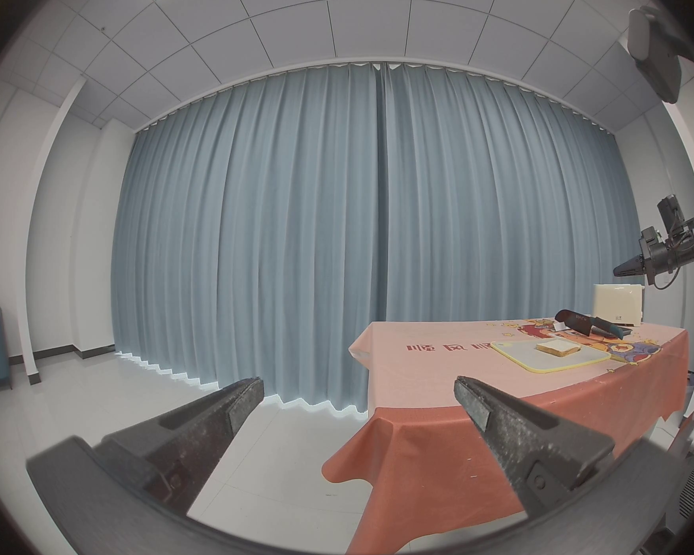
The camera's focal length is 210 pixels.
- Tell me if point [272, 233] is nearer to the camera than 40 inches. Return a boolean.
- false
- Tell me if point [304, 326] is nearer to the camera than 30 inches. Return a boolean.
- false
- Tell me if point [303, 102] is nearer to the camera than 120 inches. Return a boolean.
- true
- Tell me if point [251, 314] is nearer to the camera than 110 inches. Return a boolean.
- true
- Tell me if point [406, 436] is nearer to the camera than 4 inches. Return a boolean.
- false
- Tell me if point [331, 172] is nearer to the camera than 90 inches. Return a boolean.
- true
